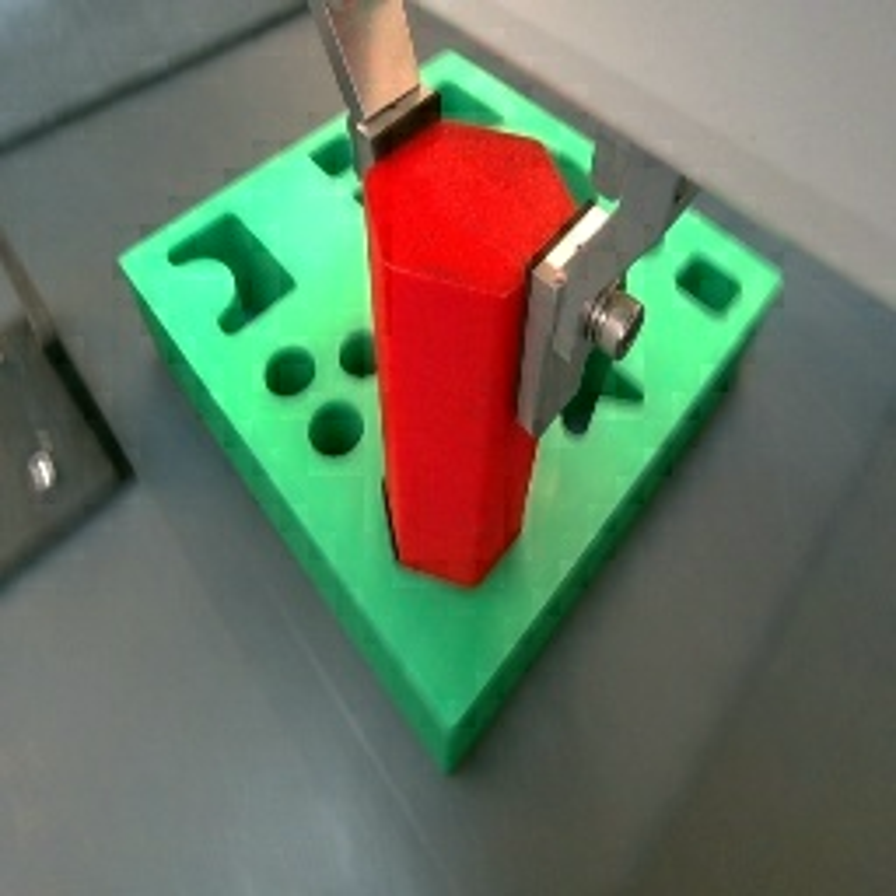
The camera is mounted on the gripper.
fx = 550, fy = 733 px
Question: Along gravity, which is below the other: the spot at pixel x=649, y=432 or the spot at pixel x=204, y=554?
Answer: It's the spot at pixel x=204, y=554.

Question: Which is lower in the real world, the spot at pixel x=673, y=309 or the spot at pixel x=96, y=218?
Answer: It's the spot at pixel x=96, y=218.

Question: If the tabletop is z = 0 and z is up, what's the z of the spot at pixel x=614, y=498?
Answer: It's 4.7 cm up.

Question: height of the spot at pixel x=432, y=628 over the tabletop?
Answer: It's 4.6 cm up.

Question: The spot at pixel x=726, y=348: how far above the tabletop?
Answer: It's 4.7 cm up.

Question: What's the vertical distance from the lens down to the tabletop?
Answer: It's 21.8 cm up.

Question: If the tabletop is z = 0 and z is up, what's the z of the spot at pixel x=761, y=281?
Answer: Its height is 4.8 cm.

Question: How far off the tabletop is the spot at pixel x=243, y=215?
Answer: Its height is 4.5 cm.

